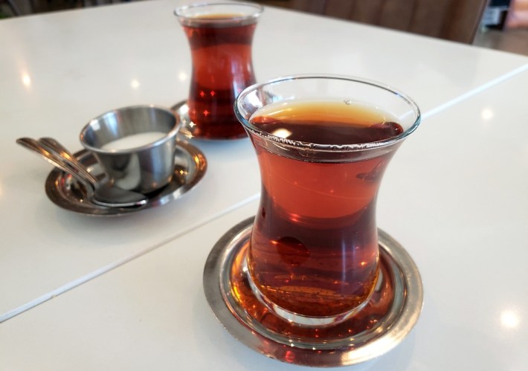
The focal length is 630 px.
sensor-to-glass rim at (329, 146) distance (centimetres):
21.8
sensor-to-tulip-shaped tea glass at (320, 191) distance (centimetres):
24.0
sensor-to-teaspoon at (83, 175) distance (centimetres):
33.0
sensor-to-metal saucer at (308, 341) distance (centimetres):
24.4
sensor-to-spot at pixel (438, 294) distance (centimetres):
27.5
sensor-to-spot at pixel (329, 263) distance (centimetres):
25.1
